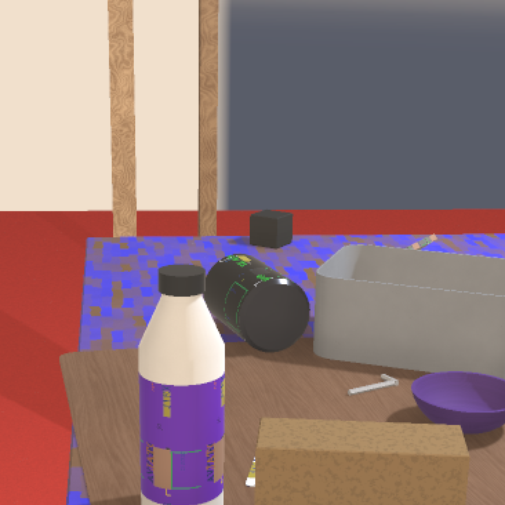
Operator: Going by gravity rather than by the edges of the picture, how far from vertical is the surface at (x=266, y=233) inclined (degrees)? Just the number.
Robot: 0
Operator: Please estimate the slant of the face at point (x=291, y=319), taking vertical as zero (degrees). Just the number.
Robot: 0
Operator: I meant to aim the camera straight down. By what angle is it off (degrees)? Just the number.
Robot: 76
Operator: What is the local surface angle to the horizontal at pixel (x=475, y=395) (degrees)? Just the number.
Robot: 50
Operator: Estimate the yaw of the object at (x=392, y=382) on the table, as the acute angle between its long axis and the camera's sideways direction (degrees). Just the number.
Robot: 31
